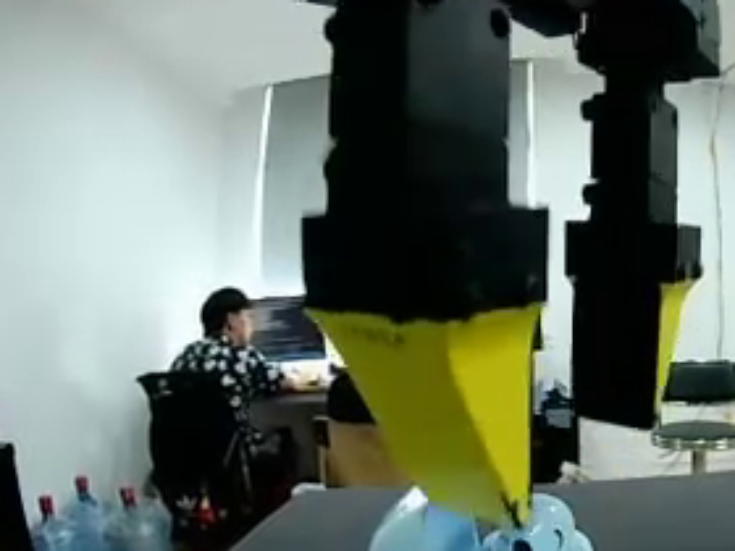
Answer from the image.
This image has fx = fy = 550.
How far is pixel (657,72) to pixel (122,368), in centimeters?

268.4 centimeters

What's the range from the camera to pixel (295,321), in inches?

113.8 inches

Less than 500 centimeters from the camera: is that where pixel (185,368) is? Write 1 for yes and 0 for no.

1

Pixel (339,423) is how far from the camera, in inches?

64.6 inches

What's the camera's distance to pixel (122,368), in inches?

96.2 inches

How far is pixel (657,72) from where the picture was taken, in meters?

0.106 meters

